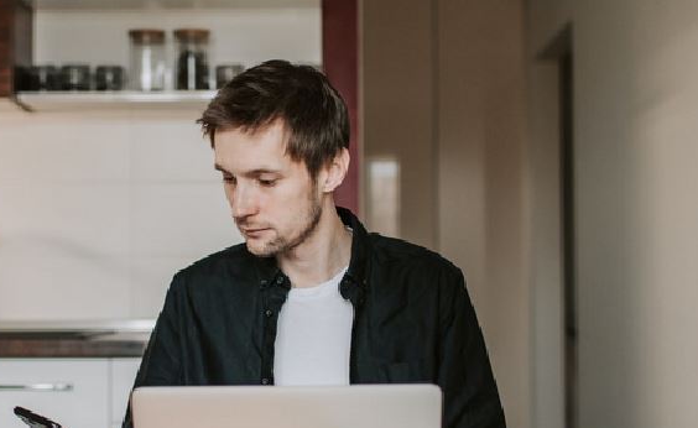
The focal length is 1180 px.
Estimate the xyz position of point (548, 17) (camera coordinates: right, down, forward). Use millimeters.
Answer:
(865, -852, 5185)

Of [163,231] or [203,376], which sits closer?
[203,376]

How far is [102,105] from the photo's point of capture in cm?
368

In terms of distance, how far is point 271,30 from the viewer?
379 centimetres

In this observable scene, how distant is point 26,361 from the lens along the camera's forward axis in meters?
3.16

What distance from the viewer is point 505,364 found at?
5702mm

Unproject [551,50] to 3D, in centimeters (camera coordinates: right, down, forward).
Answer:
(89, -72, 527)

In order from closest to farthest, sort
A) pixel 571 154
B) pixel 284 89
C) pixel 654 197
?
pixel 284 89
pixel 654 197
pixel 571 154

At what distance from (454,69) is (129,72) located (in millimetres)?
2454

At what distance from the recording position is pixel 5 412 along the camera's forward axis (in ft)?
10.5

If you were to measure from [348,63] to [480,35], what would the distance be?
2207mm

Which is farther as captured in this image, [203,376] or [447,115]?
[447,115]

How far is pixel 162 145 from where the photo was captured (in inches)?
149

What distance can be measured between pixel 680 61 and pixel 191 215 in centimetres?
155

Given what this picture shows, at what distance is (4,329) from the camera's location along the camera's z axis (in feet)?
12.1

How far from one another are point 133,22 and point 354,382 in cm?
214

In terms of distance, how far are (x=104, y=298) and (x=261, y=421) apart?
101 inches

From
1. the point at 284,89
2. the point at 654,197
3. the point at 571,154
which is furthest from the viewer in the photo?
the point at 571,154

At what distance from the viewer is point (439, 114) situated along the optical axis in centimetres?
581

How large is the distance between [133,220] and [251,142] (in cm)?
191

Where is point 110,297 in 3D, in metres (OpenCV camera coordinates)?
(-0.76, 0.27, 3.74)

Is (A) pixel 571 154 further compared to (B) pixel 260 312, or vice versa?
(A) pixel 571 154

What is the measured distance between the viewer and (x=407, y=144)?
5810 mm
